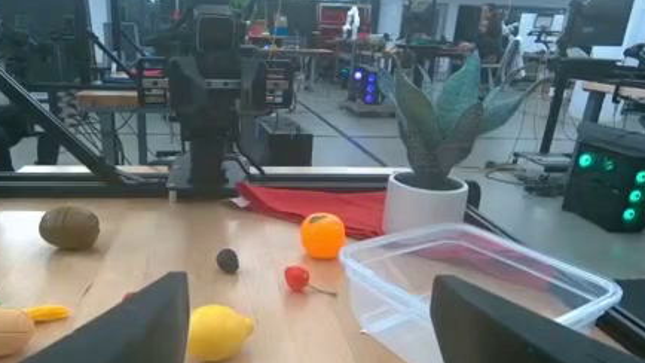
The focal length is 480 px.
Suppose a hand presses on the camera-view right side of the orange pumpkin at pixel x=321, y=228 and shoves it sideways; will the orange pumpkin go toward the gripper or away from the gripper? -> toward the gripper
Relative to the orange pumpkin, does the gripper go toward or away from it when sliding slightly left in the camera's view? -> away from
